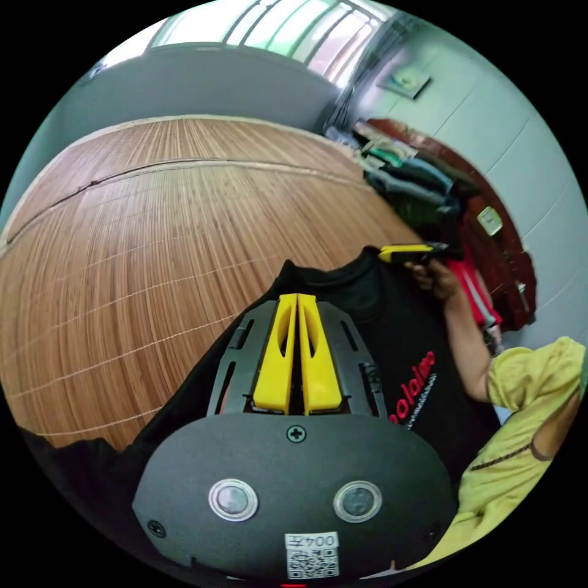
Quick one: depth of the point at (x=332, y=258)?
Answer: It's about 13.7 in away.
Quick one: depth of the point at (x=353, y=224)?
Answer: It's about 18.4 in away.
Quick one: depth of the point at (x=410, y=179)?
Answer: It's about 25.5 in away.
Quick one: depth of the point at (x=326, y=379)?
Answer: It's about 2.8 in away.
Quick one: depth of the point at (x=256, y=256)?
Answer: It's about 10.7 in away.
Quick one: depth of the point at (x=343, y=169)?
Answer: It's about 31.0 in away.
